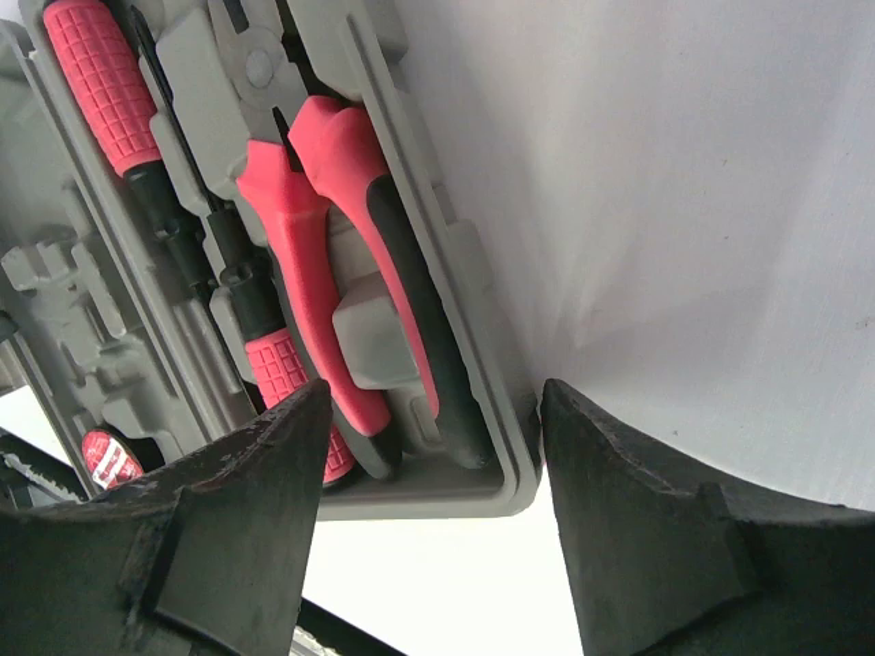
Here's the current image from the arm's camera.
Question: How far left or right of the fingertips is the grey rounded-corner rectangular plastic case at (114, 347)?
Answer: 14.4 centimetres left

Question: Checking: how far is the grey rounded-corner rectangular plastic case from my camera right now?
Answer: Approx. 23.6 centimetres

